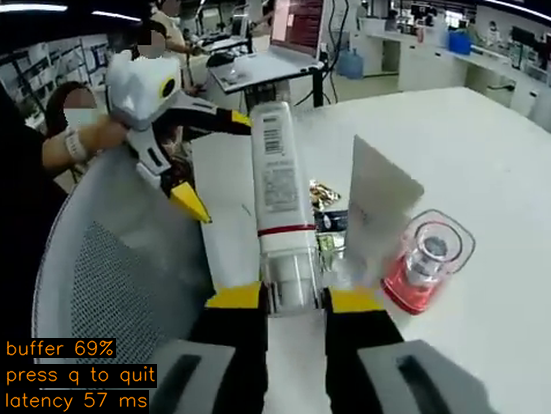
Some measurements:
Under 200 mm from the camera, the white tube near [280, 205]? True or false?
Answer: True
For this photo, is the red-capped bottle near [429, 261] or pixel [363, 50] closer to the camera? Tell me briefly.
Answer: The red-capped bottle near [429, 261] is closer to the camera.
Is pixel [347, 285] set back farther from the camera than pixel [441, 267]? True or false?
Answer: True
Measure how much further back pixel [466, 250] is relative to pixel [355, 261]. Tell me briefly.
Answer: Looks like 98 mm.
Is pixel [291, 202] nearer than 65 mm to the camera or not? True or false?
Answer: False
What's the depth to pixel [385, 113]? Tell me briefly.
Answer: Depth: 574 mm.
